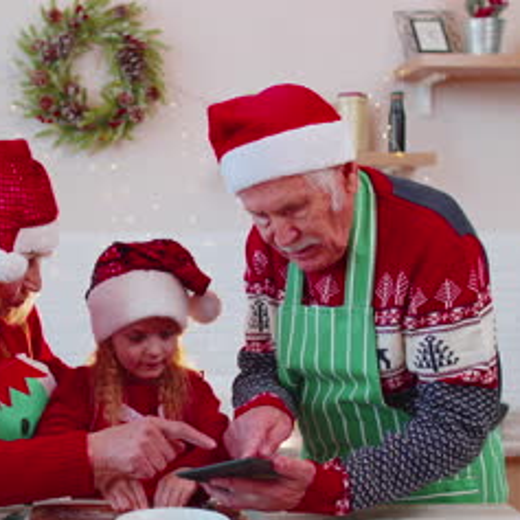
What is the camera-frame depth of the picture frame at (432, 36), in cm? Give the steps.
Opposite edges: (397, 33), (462, 33)
Actual size across the view ~ 24.3 cm
Apparent size = 462 - 397 = 65 px
Focal length ~ 1100 px
Distance = focal length * actual size / apparent size = 1100 * 24.3 / 65 = 411.2 cm
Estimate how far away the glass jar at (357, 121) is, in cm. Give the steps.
Opposite edges: (345, 91), (371, 151)
Actual size across the view ~ 24.2 cm
Apparent size = sqrt((371 - 345)**2 + (151 - 91)**2) = 65 px
Distance = focal length * actual size / apparent size = 1100 * 24.2 / 65 = 409.5 cm
